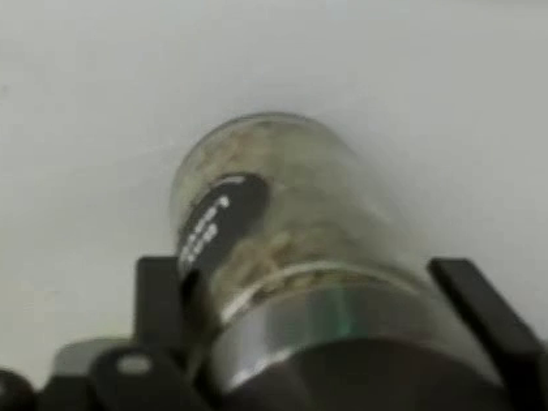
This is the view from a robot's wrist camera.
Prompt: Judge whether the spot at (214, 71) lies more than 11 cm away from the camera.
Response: yes

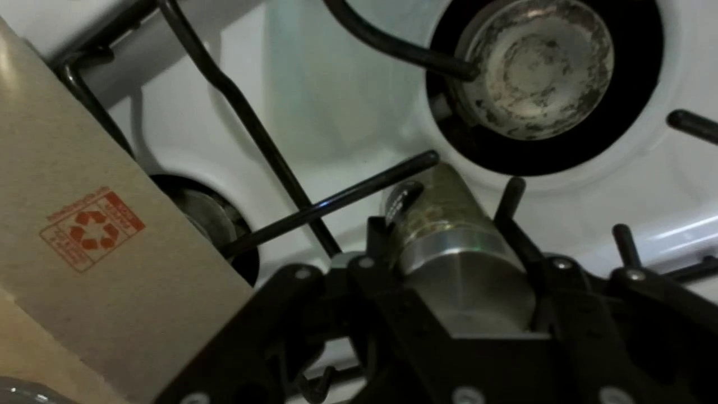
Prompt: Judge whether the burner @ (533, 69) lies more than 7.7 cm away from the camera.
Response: yes

